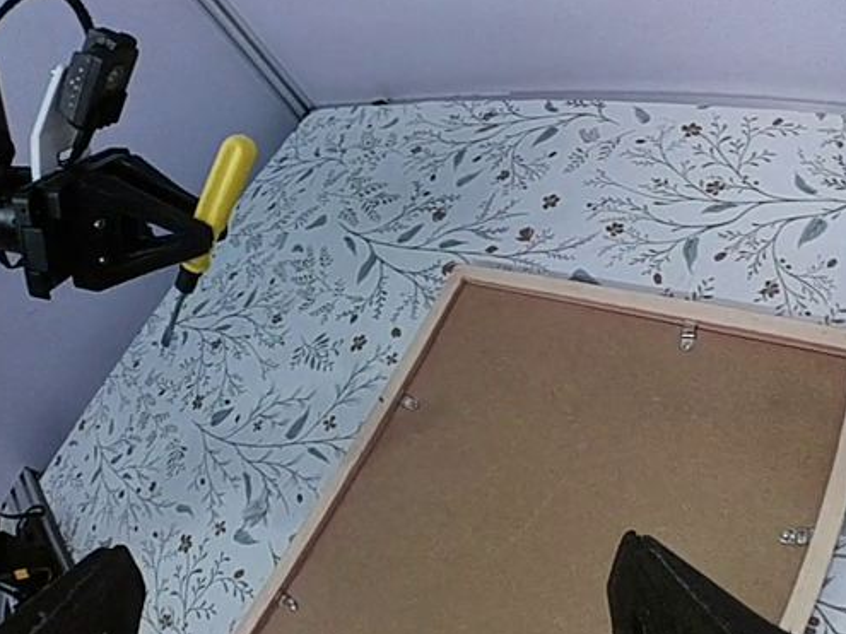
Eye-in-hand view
> A tray lid slides in from the camera's right side. Which is hidden last: the screwdriver at [235, 161] or the metal clip at [687, 344]?
The screwdriver.
> A vertical line sweeps across the photo from left to right. Which does it reach last, the screwdriver at [235, 161] or the metal clip at [687, 344]?
The metal clip.
